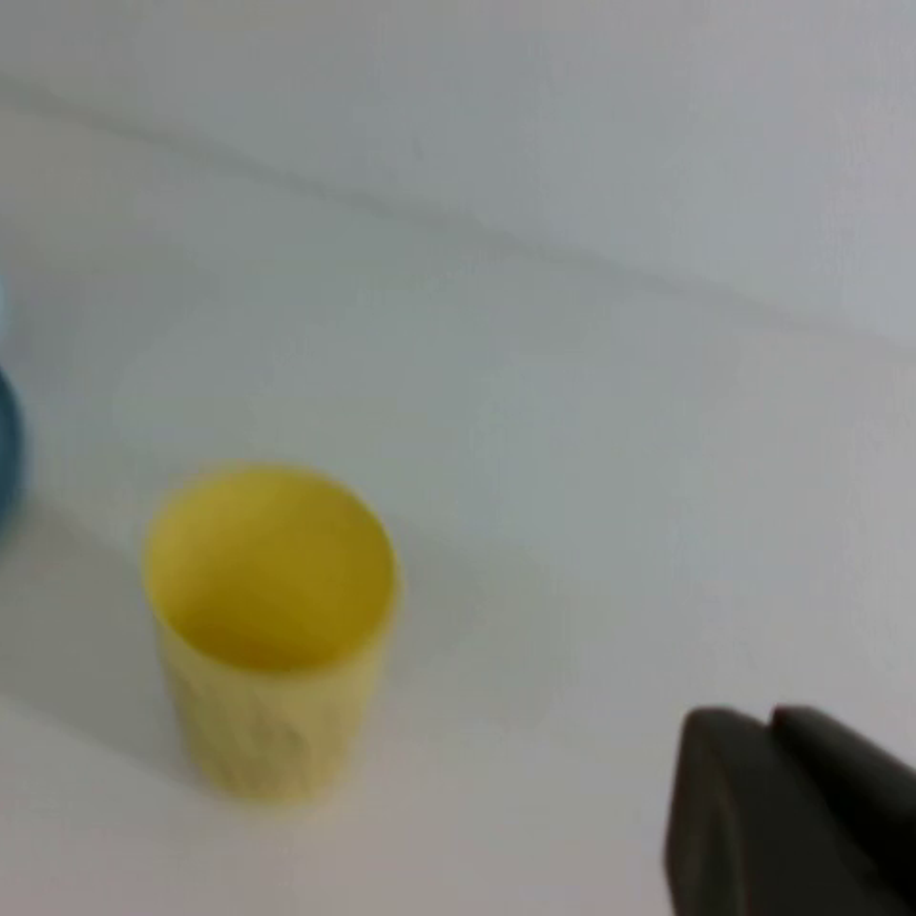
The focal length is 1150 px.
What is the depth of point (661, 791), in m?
0.39
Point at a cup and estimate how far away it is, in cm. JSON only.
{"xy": [270, 563], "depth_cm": 38.8}
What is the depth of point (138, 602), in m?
0.42
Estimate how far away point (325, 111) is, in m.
0.59
